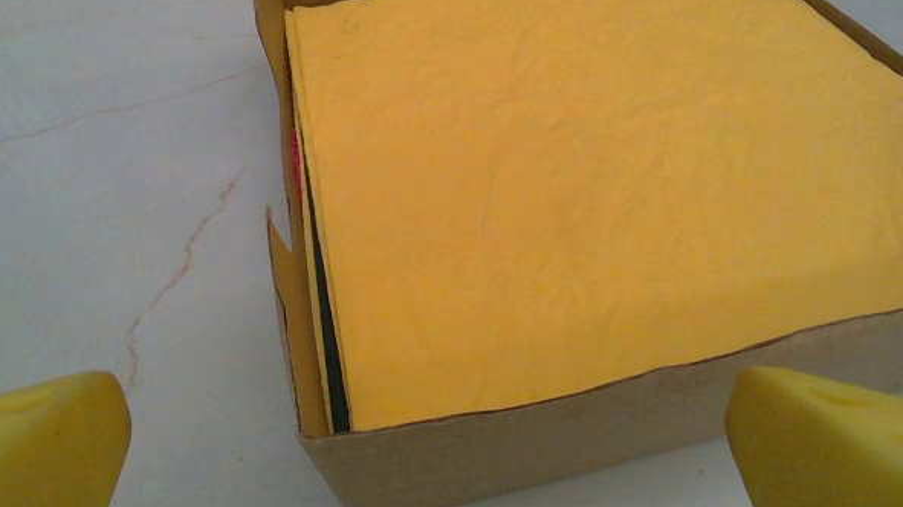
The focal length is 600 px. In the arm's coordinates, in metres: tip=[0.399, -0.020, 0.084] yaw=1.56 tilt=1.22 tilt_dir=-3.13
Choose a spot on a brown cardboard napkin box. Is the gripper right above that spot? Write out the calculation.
Brown cardboard napkin box: at (419, 468)
Spot straight below the gripper: (432, 448)
Error right in the image ≈ -0.004 m
Error up in the image ≈ 0.002 m
Image right, in the arm's axes = (cos(yaw), sin(yaw)) = (cos(1.56), sin(1.56)) = (0.011, 1.000)
Image up, in the arm's axes = (-sin(yaw), cos(yaw)) = (-1.000, 0.011)
Move = error right × image right + error up × image up = -0.004 × (0.011, 1.000) + 0.002 × (-1.000, 0.011) = (-0.002, -0.004) m
Goal = tip + move = (0.399, -0.020) + (-0.002, -0.004) = (0.397, -0.024) m
Length of the move = √((-0.002)² + (-0.004)²) = 0.004 m
Lined up (within 0.02 m)? 0.004 < 0.02, so yes
